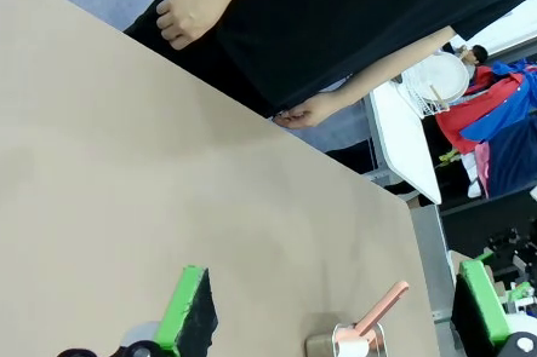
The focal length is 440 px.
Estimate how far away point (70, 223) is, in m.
0.36
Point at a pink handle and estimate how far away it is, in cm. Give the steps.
Pixel: (381, 309)
Endpoints: (357, 332), (406, 282)
Apparent size = sqrt((406 - 357)^2 + (332 - 282)^2) = 70 px
Physical size: about 10.9 cm
Depth = focal length * physical size / apparent size = 440 * 10.9 / 70 = 68.5 cm
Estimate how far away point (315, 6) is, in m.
0.65
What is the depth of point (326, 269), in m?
0.74
